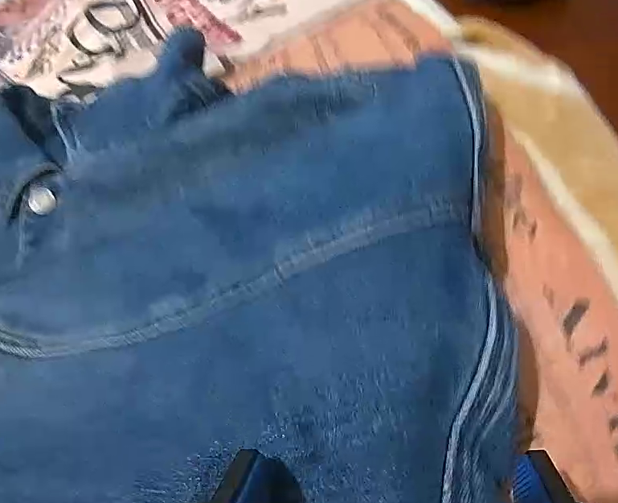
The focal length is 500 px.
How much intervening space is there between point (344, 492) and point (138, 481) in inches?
2.67

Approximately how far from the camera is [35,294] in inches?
8.96

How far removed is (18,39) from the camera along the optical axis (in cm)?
60.2

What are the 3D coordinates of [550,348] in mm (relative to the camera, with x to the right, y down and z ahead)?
(75, 29, 139)

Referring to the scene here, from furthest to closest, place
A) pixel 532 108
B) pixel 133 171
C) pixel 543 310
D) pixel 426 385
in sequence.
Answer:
pixel 133 171, pixel 532 108, pixel 543 310, pixel 426 385

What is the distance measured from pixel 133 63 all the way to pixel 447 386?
0.369 metres

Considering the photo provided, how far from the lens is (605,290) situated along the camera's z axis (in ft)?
0.475

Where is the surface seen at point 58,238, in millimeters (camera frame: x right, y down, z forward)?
(-148, -13, 267)

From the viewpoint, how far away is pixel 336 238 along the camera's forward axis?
164mm

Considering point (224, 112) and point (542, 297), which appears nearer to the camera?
point (542, 297)

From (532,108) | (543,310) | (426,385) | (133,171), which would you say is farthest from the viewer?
(133,171)

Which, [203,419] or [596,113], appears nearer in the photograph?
[203,419]

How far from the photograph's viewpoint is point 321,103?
224 mm

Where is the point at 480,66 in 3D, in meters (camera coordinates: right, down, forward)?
(0.086, -0.102, 0.242)

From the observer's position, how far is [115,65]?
380 mm

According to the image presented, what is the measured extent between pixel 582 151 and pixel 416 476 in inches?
6.68

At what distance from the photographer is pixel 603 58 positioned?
93.4cm

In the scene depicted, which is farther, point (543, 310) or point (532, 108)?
point (532, 108)

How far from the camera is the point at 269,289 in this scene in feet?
0.539

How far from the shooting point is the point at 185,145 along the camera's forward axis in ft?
0.813

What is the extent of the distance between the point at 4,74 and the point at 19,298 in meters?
0.526

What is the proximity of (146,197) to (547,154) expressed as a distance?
7.57 inches
